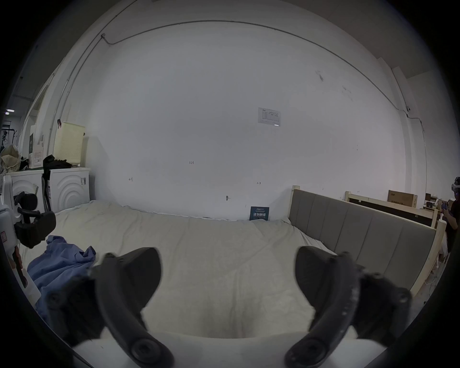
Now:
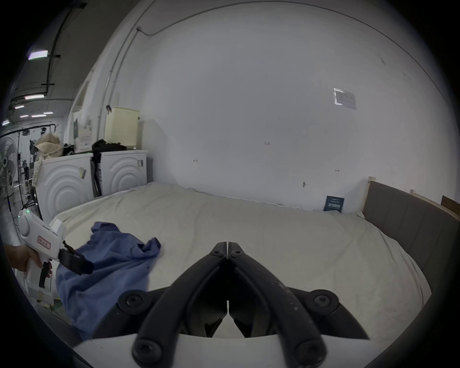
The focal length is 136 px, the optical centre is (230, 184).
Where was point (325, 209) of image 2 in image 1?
[250, 218]
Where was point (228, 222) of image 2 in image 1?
[151, 235]
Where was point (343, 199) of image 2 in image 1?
[268, 208]
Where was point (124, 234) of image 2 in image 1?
[70, 245]
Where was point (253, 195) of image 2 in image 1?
[182, 210]
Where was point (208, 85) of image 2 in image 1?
[145, 106]
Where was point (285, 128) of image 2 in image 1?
[208, 148]
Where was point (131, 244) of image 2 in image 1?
[75, 252]
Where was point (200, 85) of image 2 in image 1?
[139, 106]
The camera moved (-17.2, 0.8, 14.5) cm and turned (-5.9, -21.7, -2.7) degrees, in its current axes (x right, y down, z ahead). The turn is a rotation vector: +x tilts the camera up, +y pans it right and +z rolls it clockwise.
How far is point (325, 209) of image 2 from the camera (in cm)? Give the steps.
Match in image 1: (250, 218)
Lens distortion: too large to triangulate
Depth ≈ 95.8 cm
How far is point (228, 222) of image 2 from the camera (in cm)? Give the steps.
Match in image 1: (151, 235)
Lens distortion: too large to triangulate
Depth ≈ 66.6 cm
